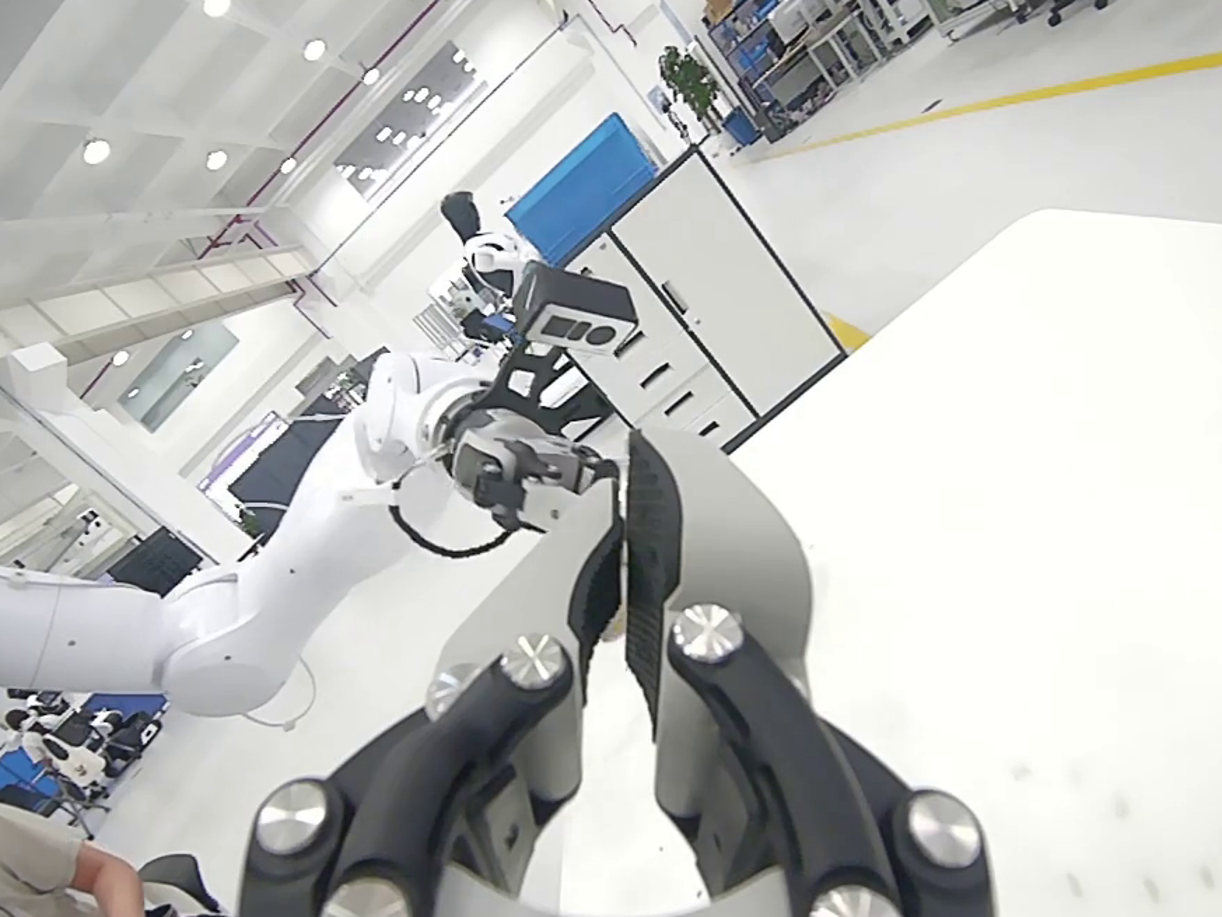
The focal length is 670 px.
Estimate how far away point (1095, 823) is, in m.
0.238
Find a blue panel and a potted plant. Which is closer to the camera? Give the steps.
Blue panel: at (587, 171), depth ≈ 238.1 cm
Potted plant: at (689, 88), depth ≈ 613.6 cm
Compare the depths: 238.1 < 613.6
Answer: blue panel
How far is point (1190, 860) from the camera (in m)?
0.207
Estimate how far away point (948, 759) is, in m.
0.301
